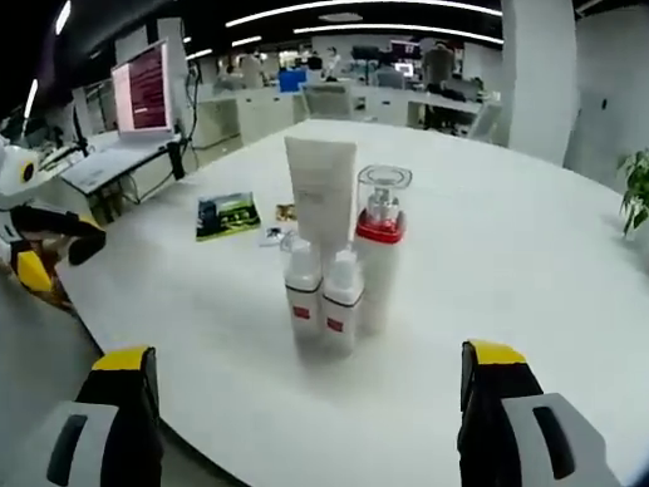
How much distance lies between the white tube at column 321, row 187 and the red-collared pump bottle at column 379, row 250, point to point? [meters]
0.068 meters
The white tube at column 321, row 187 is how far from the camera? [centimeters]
21.1 centimeters
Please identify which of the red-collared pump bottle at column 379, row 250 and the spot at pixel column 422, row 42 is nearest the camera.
the red-collared pump bottle at column 379, row 250
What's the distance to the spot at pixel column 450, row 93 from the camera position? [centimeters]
244.9 centimeters
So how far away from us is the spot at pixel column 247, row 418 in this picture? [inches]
7.7 inches
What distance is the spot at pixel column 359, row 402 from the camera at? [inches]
8.3 inches
